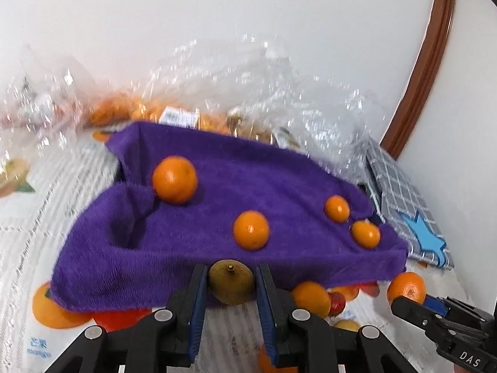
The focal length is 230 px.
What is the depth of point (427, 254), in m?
0.288
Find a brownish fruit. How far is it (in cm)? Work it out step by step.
Location: (232, 281)
Endpoints: (232, 259), (232, 306)
Span in the image = 306 - 259 = 47 px
Actual span: about 2.4 cm
Depth = focal length * actual span / span in the image = 230 * 2.4 / 47 = 11.7 cm
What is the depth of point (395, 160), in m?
0.611
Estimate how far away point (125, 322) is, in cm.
12.3
